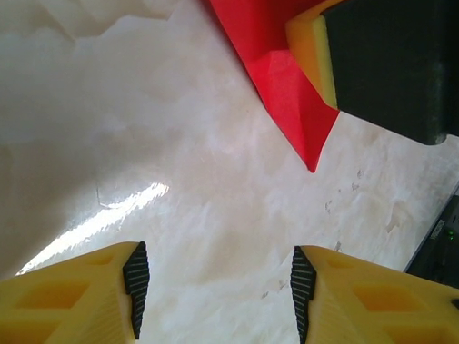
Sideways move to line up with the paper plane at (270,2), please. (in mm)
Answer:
Roughly 19 millimeters right for the paper plane at (270,2).
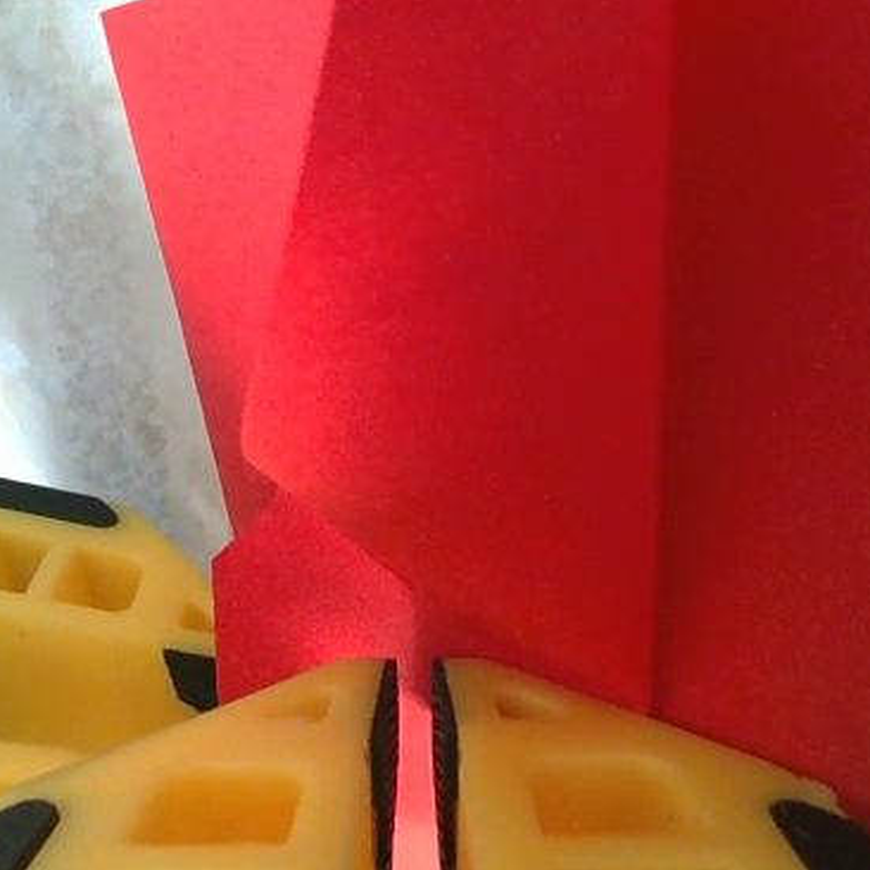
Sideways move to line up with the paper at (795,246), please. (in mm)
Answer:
Roughly 23 millimeters right for the paper at (795,246).
